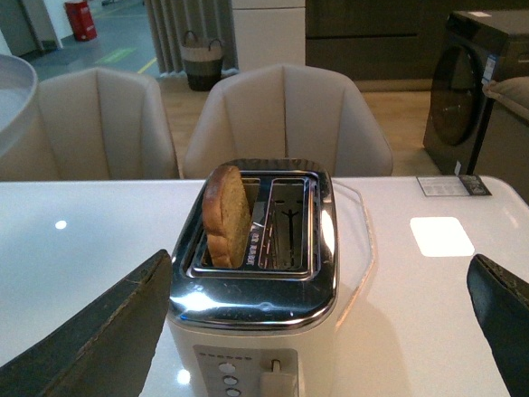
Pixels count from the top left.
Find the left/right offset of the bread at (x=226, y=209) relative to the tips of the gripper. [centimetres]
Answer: My estimate is 6.9 centimetres left.
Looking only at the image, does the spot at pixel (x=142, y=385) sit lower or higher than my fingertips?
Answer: The spot at pixel (x=142, y=385) is lower in the image.
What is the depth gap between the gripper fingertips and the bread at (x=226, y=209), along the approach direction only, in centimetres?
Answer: 21.2 centimetres more.
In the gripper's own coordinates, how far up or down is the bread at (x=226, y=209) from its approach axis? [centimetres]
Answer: Go 12.5 centimetres down.
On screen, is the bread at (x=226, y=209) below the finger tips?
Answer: No.
